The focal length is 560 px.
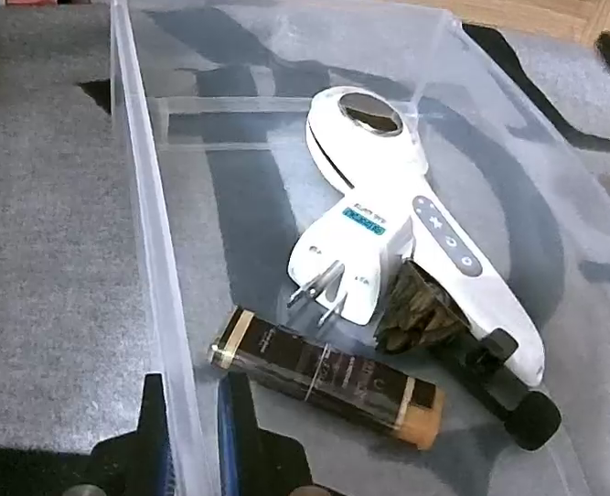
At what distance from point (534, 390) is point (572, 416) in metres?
0.020

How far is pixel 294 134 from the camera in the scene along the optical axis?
278 mm

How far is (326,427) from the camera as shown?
0.588ft

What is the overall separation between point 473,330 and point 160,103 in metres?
0.166

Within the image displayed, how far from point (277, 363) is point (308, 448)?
30 millimetres

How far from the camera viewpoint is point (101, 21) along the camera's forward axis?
0.903ft

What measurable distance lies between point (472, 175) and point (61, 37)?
222 millimetres

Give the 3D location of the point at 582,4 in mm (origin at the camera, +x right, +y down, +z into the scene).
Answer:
(303, -250, 503)

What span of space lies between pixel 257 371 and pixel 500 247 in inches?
4.82

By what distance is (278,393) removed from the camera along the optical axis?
183mm

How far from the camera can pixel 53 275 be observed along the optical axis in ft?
0.631

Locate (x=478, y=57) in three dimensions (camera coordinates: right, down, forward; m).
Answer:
(0.081, -0.084, 0.236)

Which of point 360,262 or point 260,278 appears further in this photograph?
point 260,278

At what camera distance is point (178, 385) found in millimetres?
101

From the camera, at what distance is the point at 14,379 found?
0.530 ft

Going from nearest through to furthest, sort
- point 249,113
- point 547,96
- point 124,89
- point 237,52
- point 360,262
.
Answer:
point 124,89 < point 360,262 < point 237,52 < point 249,113 < point 547,96

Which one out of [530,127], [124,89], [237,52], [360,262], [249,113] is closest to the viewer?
[124,89]

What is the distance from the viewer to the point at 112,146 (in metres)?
0.244

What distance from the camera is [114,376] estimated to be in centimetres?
17.3

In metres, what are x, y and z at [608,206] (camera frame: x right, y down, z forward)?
(0.108, -0.014, 0.177)

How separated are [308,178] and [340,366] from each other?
0.107 metres

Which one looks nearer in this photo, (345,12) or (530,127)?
(530,127)
